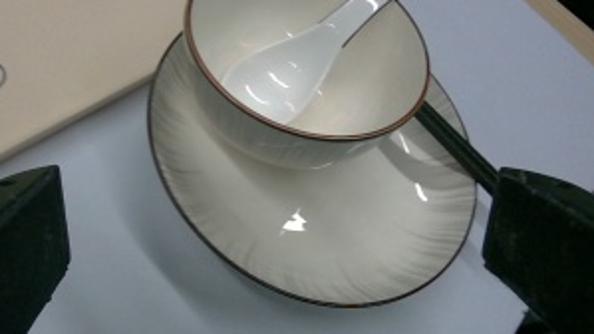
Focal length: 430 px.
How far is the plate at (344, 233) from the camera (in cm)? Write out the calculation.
Actual size ≈ 16.1 cm
Edges: (150, 140), (462, 245)
Size in pixels = √((462 - 150)² + (245 - 140)²) = 329 px
Depth = focal length × actual size / size in pixels = 430 × 16.1 / 329 = 21.0 cm
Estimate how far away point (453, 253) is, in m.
0.210
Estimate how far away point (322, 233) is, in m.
0.223
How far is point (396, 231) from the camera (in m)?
0.231
